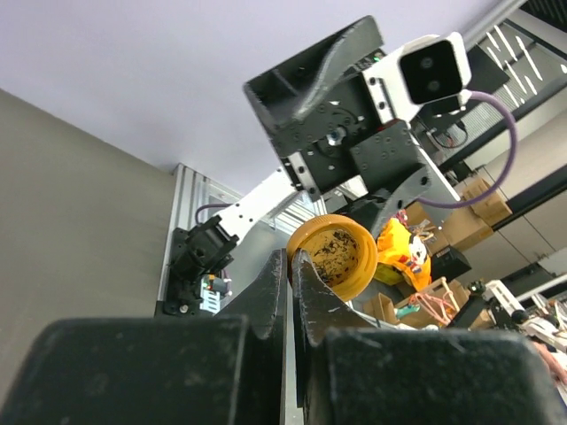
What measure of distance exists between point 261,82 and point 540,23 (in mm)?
4309

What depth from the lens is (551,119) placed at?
10.239 feet

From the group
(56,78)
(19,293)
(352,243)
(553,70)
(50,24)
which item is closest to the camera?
(352,243)

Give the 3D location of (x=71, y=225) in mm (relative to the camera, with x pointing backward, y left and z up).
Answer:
(-584, 369, -21)

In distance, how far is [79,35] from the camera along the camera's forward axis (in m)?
0.63

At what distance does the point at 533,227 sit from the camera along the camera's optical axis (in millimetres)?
2827

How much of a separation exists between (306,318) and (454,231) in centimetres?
326.9

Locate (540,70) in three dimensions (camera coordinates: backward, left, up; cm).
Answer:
(-329.6, -243.5, 137.5)

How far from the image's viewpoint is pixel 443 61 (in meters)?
0.26

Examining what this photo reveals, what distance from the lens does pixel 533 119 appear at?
3.22 metres

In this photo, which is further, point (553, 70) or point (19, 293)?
point (553, 70)

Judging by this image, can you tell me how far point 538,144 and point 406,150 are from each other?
358.5 centimetres

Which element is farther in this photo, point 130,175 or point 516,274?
point 516,274

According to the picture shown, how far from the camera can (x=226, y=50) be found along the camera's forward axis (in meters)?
0.69

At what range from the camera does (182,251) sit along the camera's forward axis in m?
0.66

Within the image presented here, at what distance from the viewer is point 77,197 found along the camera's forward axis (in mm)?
625

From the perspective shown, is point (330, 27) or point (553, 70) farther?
point (553, 70)

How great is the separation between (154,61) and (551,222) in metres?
3.19

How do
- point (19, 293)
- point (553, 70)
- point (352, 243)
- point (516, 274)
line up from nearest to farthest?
point (352, 243) < point (19, 293) < point (516, 274) < point (553, 70)

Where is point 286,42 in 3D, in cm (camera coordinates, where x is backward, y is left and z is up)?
(-69.7, 0.3, 34.7)

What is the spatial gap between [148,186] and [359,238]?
70.5 cm

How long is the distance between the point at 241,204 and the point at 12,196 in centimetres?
36.3

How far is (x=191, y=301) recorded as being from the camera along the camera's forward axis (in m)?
0.64
